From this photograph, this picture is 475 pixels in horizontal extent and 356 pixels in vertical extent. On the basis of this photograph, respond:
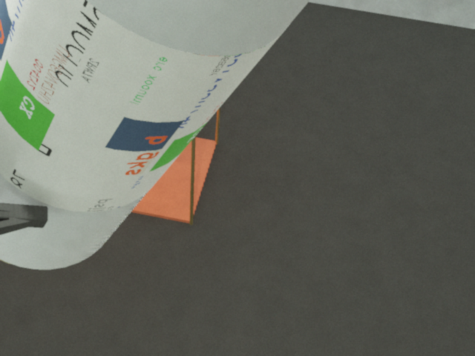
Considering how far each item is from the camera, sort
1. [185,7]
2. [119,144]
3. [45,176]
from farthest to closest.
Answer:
[45,176] > [119,144] > [185,7]

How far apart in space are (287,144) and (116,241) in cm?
57.3

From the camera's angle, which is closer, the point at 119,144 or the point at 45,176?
the point at 119,144

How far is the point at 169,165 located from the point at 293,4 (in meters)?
0.109

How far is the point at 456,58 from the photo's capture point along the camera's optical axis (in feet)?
7.206

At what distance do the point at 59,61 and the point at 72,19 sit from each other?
0.019 metres

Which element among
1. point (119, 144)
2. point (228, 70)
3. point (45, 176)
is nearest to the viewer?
point (228, 70)

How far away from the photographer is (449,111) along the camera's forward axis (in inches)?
78.49

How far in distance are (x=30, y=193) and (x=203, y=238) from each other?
1331 mm

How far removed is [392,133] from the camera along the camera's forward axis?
1903 millimetres

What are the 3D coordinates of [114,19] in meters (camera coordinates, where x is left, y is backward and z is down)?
(0.033, -0.172, -0.042)

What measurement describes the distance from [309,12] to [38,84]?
2.224 metres

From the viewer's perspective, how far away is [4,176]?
260 millimetres

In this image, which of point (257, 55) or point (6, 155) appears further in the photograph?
point (6, 155)

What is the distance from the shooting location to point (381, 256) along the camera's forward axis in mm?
1584

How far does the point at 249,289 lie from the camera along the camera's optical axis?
1.490m

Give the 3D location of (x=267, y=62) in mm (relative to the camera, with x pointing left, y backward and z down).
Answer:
(-98, -2103, -376)

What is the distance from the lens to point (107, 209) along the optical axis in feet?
0.901

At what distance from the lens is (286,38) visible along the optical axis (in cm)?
220.4

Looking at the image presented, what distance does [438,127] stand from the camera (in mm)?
1938

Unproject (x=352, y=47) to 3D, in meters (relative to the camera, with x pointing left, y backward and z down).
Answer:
(-0.390, -2.195, -0.442)

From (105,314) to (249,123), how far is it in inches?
28.90
